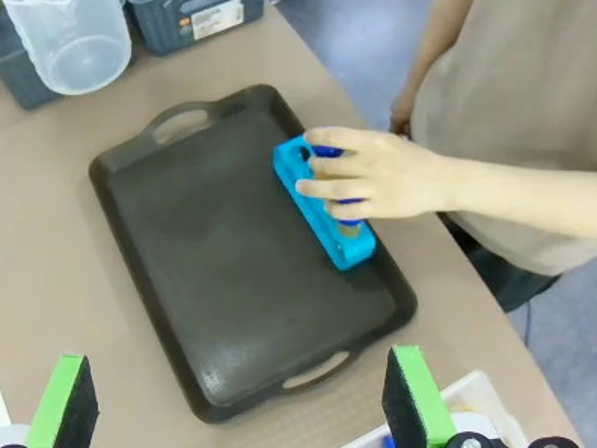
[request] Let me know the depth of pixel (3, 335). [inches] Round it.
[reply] approx. 25in
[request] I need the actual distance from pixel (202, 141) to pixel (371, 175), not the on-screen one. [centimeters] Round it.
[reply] approx. 32cm
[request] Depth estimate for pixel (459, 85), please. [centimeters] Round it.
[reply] approx. 67cm
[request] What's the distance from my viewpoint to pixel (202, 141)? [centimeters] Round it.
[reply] approx. 75cm
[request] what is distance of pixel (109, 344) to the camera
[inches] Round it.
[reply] approx. 25in
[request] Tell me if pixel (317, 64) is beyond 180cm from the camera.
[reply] no
